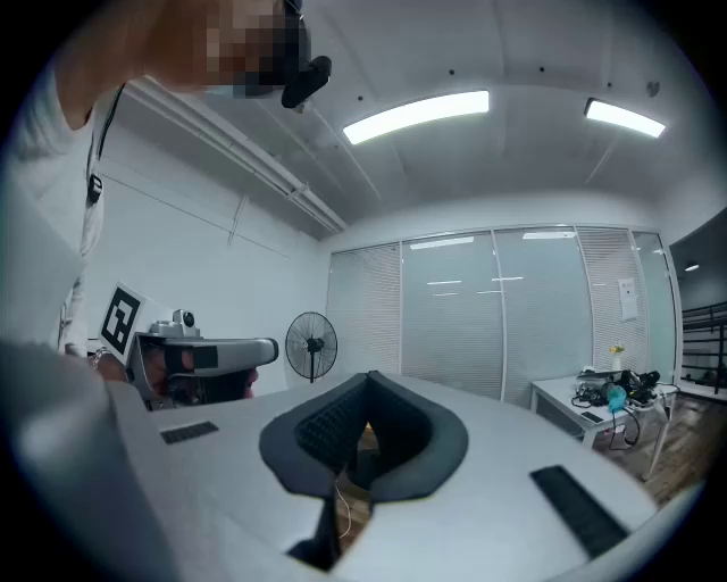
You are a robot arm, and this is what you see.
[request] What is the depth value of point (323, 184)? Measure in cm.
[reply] about 249.2 cm
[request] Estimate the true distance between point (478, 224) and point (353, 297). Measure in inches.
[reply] about 69.5 in
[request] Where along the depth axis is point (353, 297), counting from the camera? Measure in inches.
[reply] about 88.0 in
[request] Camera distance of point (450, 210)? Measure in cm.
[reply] about 188.4 cm
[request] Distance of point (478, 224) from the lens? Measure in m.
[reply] about 1.707 m
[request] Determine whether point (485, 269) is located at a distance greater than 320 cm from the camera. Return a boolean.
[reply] false
